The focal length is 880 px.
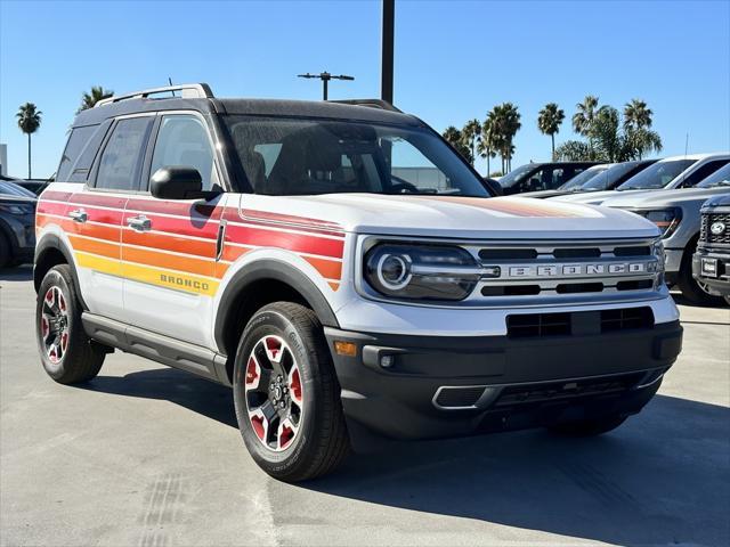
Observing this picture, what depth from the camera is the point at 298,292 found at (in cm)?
398

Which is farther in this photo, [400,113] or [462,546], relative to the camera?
[400,113]

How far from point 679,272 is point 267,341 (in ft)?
23.8

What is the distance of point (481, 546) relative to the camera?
132 inches

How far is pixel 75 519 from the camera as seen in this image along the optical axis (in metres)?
3.63

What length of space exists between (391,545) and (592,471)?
1387 millimetres

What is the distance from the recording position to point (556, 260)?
3.75 m

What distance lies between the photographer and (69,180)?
6.14 m

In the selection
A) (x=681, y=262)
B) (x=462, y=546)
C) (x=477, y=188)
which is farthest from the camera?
(x=681, y=262)

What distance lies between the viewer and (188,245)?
15.0 feet

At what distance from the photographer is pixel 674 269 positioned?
32.9 feet

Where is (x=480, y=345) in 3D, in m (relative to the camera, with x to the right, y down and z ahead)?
(0.46, 0.29, 3.48)

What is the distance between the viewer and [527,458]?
451 cm

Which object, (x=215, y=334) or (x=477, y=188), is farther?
(x=477, y=188)

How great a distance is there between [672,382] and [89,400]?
3.98 meters

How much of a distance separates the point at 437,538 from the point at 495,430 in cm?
56

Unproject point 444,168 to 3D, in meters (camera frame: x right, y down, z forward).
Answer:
(0.48, -0.64, 5.33)

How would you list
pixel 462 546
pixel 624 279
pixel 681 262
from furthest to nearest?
pixel 681 262, pixel 624 279, pixel 462 546

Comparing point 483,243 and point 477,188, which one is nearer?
point 483,243

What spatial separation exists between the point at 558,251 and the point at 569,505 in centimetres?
110

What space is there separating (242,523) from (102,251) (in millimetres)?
2461

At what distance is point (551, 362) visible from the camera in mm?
3609

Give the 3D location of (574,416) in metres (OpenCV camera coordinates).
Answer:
(0.94, 0.64, 3.96)
